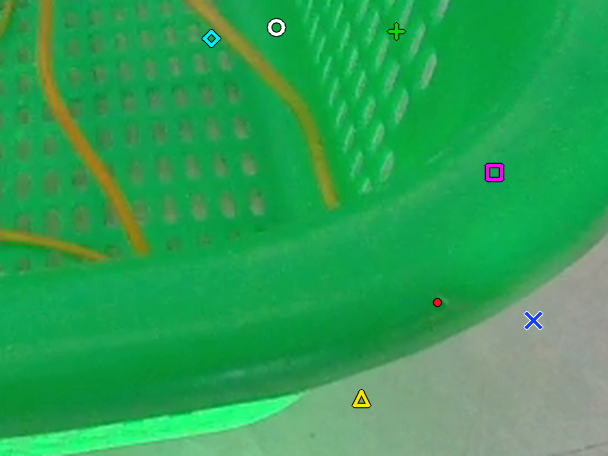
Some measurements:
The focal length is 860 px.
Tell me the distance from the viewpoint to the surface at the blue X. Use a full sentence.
The camera sees the surface at the blue X at a depth of 18.1 cm.

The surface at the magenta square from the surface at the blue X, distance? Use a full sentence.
The distance of the surface at the magenta square from the surface at the blue X is about 10.4 cm.

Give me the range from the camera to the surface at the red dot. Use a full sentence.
The estimated depth of the surface at the red dot from the camera is 7.8 cm.

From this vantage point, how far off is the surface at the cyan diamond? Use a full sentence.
From where the picture was taken, the surface at the cyan diamond is about 22.3 cm away.

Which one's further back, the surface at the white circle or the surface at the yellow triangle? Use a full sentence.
Between the surface at the white circle and the surface at the yellow triangle, the more distant from the lens is the surface at the white circle.

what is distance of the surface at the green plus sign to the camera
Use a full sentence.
The distance between the lens and the surface at the green plus sign is 15.7 cm.

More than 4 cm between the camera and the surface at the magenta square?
yes

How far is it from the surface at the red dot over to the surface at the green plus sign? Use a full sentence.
The distance from the surface at the red dot to the surface at the green plus sign is 8.9 cm.

